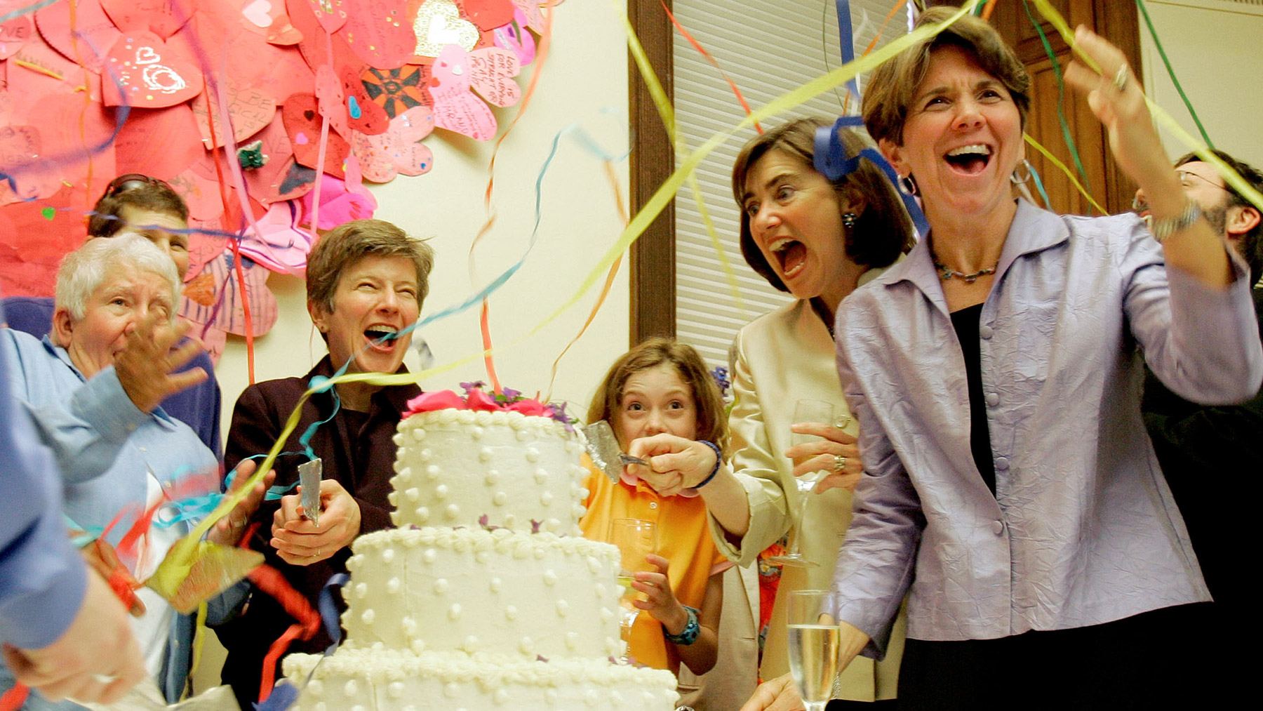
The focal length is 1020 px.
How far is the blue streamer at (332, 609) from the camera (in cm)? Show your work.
Edge pixels: (336, 573), (326, 654)
Actual span ≈ 11.9 cm
Span in the image = sqrt((336 - 326)^2 + (654 - 573)^2) = 82 px
Distance = focal length * actual span / span in the image = 1020 * 11.9 / 82 = 148.0 cm
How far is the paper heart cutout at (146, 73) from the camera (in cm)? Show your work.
Edge pixels: (102, 73), (201, 74)
Actual span ≈ 22.3 cm
Span in the image = sqrt((201 - 102)^2 + (74 - 73)^2) = 99 px
Distance = focal length * actual span / span in the image = 1020 * 22.3 / 99 = 229.8 cm
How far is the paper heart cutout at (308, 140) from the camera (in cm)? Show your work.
Edge pixels: (287, 99), (342, 177)
Actual span ≈ 23.2 cm
Span in the image = sqrt((342 - 287)^2 + (177 - 99)^2) = 95 px
Distance = focal length * actual span / span in the image = 1020 * 23.2 / 95 = 249.1 cm
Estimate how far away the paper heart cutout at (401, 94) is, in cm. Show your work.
Edge pixels: (361, 76), (429, 76)
Actual span ≈ 17.8 cm
Span in the image = 429 - 361 = 68 px
Distance = focal length * actual span / span in the image = 1020 * 17.8 / 68 = 267.0 cm
